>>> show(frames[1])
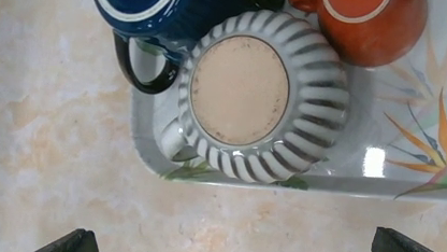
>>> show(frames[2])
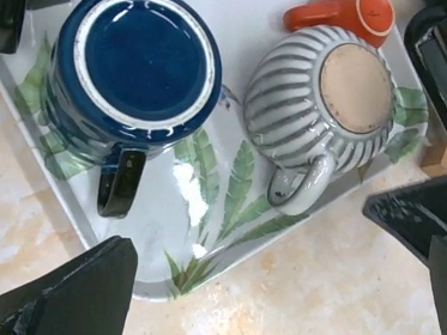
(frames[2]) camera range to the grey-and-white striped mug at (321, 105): 31.9 cm
